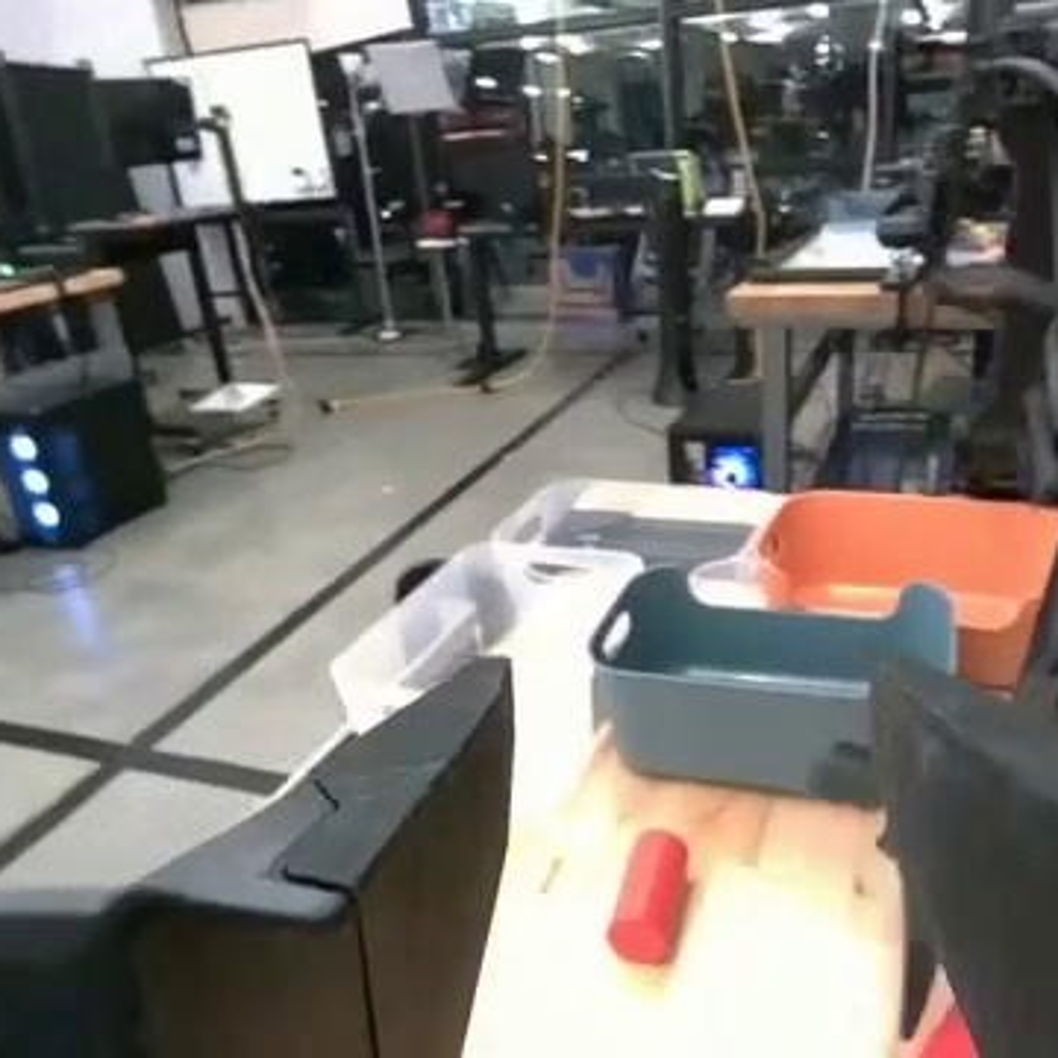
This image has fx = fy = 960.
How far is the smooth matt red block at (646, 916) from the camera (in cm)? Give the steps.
True size ≈ 6.4 cm
Edges: (635, 963), (668, 831)
Size in pixels = √((668 − 635)² + (963 − 831)²) = 136 px
Distance from the camera = focal length × true size / size in pixels = 960 × 6.4 / 136 = 45.2 cm
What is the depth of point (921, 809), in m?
0.09
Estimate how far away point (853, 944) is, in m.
0.44
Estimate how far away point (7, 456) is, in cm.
324.3
